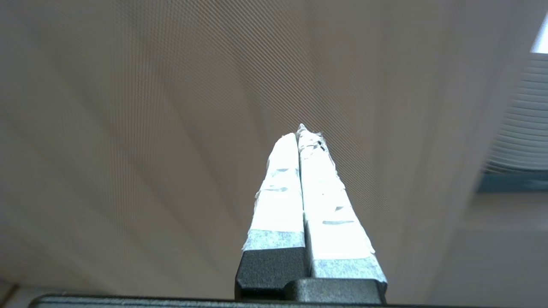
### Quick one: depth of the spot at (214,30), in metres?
Its depth is about 0.247 metres.

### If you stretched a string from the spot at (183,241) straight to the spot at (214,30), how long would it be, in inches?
Straight line: 17.0 inches.

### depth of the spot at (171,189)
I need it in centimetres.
Maybe 42.6 centimetres.

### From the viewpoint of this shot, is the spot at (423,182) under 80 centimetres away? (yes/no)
yes

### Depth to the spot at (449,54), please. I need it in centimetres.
Estimated at 23.6 centimetres.

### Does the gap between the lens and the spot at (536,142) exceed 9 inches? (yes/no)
yes

